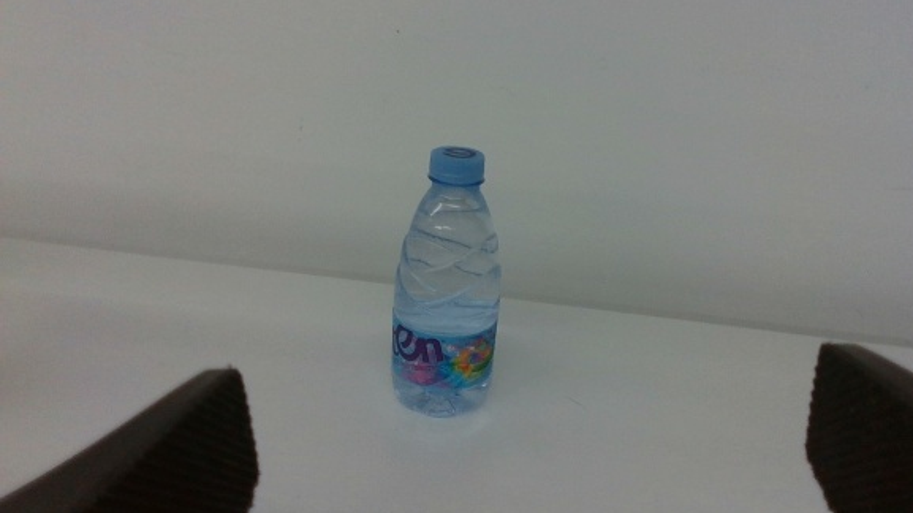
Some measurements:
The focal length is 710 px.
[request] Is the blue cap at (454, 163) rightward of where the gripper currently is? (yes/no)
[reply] no
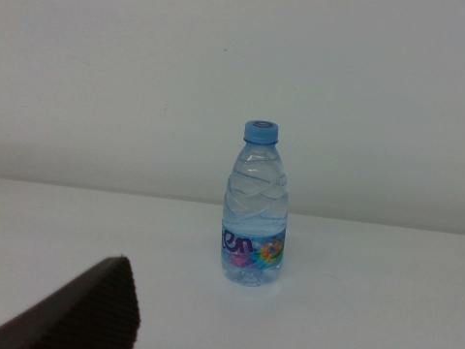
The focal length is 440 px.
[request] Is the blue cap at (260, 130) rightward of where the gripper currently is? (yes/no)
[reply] no
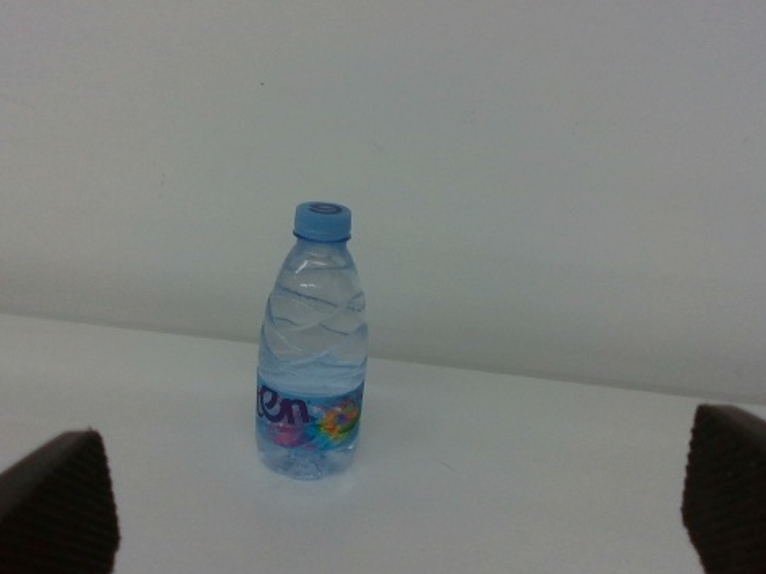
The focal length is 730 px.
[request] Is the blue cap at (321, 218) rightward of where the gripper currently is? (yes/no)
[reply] no
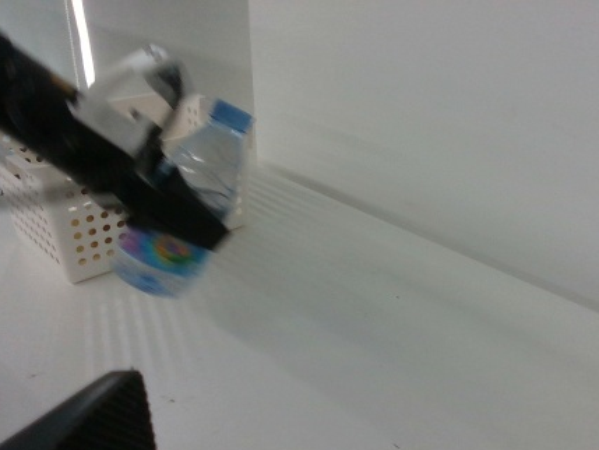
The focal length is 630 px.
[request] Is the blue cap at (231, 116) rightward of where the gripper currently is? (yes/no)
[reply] no
